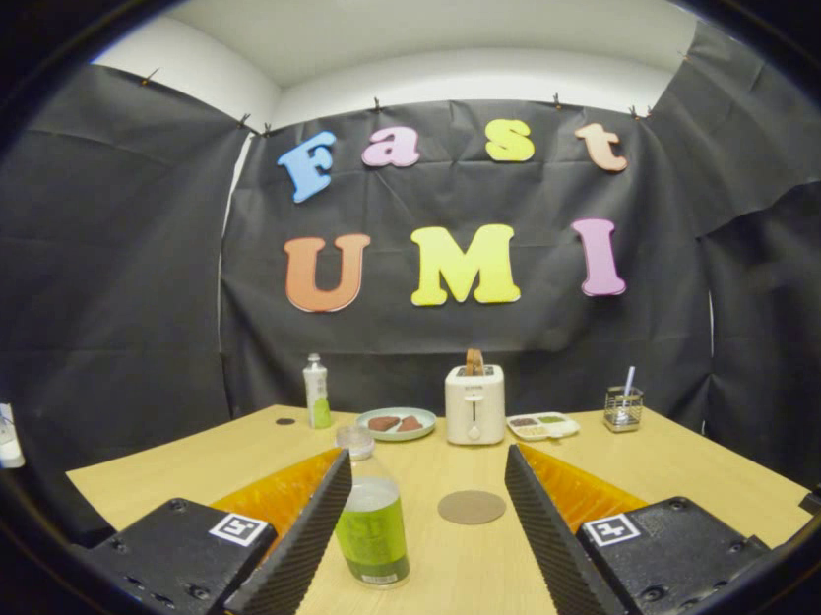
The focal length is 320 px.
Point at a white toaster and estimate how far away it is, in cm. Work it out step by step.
Location: (474, 404)
Edge pixels: (445, 404), (504, 404)
Apparent size = 504 - 445 = 59 px
Physical size ~ 12.0 cm
Distance from the camera = focal length * physical size / apparent size = 320 * 12.0 / 59 = 65.1 cm
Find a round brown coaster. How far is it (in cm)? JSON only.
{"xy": [472, 507], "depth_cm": 36.0}
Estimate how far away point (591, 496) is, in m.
0.087
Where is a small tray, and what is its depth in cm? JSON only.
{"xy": [543, 425], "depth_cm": 65.8}
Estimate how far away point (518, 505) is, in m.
0.111
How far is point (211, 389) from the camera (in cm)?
87.6
